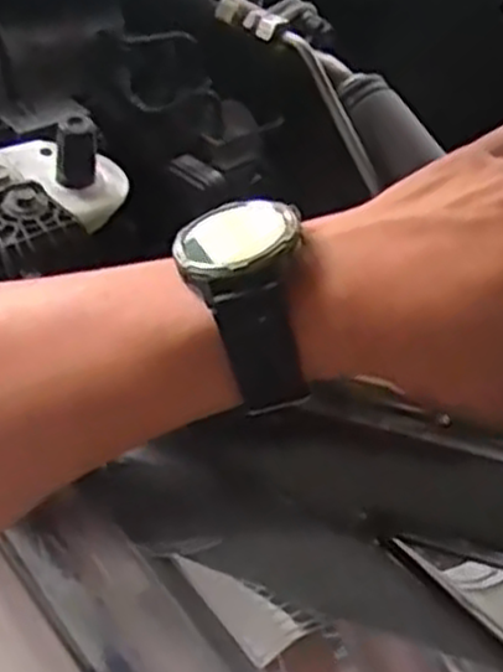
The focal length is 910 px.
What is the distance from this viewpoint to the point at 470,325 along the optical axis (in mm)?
313

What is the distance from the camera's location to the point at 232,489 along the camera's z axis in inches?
16.23

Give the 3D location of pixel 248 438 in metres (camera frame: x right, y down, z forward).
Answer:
(-0.002, 0.044, 0.395)

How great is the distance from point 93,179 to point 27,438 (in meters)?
0.17

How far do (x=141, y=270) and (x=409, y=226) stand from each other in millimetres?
98

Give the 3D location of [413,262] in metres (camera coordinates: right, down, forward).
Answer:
(0.055, -0.025, 0.311)

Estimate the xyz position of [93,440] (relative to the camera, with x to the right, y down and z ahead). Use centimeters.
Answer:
(-5.7, 3.7, 32.5)

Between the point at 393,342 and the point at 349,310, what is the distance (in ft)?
0.07

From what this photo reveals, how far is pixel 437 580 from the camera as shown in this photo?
0.35 metres

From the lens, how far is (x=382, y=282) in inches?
12.09

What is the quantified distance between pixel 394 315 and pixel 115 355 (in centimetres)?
9.7

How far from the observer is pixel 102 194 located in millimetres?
447

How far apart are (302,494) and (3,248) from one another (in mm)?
175

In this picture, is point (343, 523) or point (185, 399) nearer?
point (185, 399)

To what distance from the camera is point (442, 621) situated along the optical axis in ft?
1.19

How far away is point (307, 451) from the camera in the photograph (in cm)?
39.9

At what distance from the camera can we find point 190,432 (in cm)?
39.4

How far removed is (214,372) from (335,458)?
0.10 metres

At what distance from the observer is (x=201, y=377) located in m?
0.32
